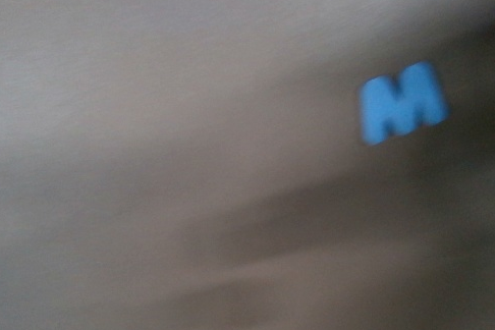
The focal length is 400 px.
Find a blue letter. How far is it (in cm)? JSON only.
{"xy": [393, 108], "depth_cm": 19.3}
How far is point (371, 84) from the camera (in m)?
0.190
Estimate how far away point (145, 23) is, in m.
0.188
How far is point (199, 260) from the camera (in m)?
0.227
